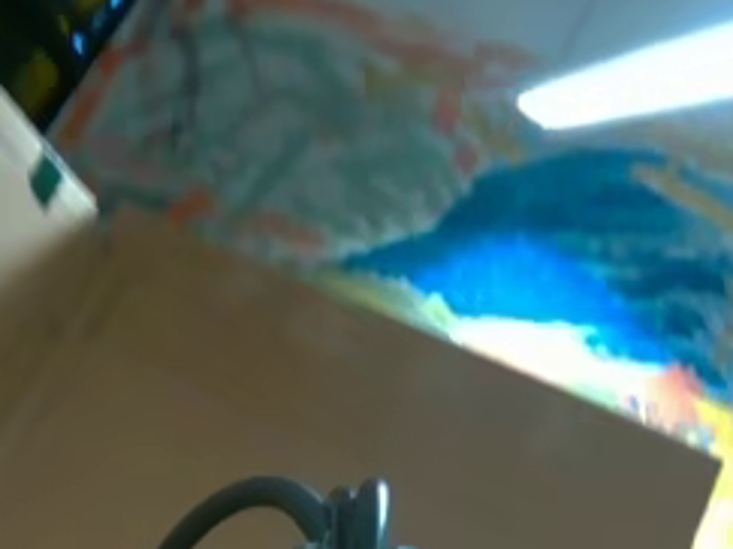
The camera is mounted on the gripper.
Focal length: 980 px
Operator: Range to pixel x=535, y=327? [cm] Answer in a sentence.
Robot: Relative to the camera, pixel x=535, y=327 sits at a depth of 270 centimeters.
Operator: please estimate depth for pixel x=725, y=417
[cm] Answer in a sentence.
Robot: The depth of pixel x=725, y=417 is 243 centimeters.
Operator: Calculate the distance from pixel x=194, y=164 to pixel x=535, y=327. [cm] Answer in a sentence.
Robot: The vector from pixel x=194, y=164 to pixel x=535, y=327 has a length of 136 centimeters.
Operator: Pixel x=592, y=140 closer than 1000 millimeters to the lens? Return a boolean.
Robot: False
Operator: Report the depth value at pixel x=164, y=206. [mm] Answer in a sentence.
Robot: The distance between the lens and pixel x=164, y=206 is 3331 millimeters.
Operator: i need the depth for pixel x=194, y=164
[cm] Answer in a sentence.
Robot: The range from the camera to pixel x=194, y=164 is 337 centimeters.
